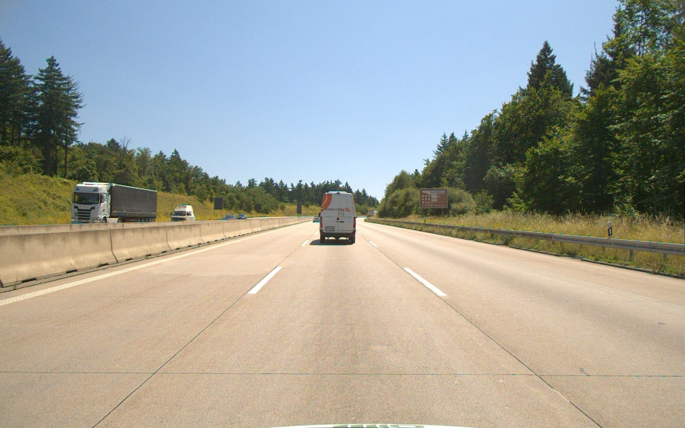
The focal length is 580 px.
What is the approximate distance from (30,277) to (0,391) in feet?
28.3

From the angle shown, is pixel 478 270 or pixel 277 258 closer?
pixel 478 270

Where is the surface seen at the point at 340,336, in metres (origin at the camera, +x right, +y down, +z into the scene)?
(-0.09, 1.49, 7.14)

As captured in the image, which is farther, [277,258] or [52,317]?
[277,258]

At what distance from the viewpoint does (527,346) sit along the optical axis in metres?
6.68

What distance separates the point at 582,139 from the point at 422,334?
50820 mm

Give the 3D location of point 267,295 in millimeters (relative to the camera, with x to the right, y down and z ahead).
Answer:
(-1495, 1496, 10667)

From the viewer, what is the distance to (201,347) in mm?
6495

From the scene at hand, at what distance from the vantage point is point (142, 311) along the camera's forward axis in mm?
8766

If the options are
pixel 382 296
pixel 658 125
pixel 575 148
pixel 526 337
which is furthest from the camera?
pixel 575 148

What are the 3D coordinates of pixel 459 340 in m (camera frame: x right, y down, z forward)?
(1.36, 1.51, 7.01)

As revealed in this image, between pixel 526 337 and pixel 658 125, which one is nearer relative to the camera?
pixel 526 337

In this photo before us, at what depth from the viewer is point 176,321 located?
809 centimetres

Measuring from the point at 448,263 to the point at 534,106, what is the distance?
61.8 m

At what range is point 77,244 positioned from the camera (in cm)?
1520

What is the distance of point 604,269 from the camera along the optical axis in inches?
647

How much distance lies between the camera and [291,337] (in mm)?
7082

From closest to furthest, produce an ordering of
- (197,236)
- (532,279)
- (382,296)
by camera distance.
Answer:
(382,296)
(532,279)
(197,236)

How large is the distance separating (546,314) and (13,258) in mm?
10701

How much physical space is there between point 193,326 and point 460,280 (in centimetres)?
728

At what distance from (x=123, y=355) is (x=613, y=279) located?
1163 centimetres

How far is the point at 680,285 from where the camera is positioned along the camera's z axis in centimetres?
1282

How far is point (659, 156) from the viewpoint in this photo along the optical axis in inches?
1583
